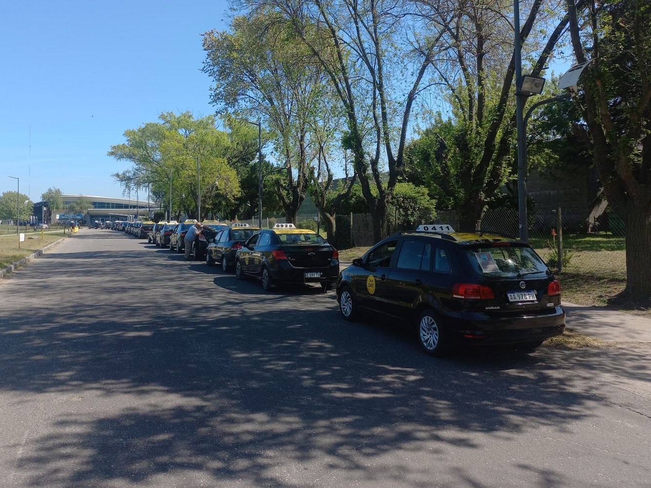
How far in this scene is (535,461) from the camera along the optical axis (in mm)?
4100

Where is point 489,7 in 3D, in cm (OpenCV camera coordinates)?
(443, -639, 1491)

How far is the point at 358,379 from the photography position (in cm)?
609

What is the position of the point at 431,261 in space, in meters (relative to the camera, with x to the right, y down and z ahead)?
(1.43, 0.24, 7.45)

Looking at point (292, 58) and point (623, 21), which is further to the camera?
point (292, 58)

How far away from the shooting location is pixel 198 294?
1269 cm

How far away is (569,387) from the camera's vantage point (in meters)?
6.04

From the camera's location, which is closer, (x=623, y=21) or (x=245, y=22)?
(x=623, y=21)

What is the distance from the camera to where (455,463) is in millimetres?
4019

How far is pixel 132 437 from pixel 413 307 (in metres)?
4.21

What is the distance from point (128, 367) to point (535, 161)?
14.0 meters

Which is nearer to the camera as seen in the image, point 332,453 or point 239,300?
point 332,453

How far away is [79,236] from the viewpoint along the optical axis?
56.8 metres

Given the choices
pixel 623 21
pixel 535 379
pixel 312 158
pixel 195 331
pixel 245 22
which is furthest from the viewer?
pixel 312 158

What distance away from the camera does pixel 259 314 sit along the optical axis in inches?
397

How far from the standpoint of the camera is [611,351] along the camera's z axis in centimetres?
767

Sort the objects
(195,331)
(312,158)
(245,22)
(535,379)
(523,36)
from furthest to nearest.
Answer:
(312,158) → (245,22) → (523,36) → (195,331) → (535,379)

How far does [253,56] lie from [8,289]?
48.4ft

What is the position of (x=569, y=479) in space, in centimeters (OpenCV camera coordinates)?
(168, 162, 381)

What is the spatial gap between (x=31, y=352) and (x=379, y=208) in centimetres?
1452

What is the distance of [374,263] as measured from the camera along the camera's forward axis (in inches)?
350

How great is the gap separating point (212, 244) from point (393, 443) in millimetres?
16317

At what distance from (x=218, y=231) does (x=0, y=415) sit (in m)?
15.7
